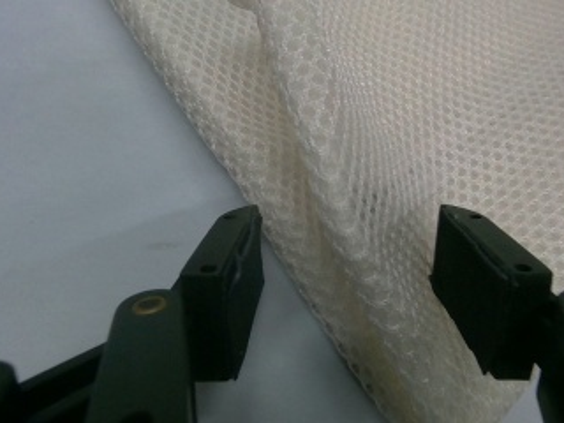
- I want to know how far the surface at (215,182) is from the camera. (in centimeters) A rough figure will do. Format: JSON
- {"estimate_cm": 14}
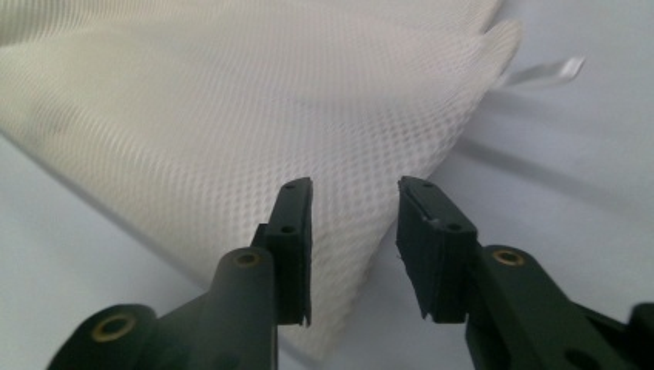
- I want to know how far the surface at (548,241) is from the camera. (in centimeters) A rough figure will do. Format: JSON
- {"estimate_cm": 13}
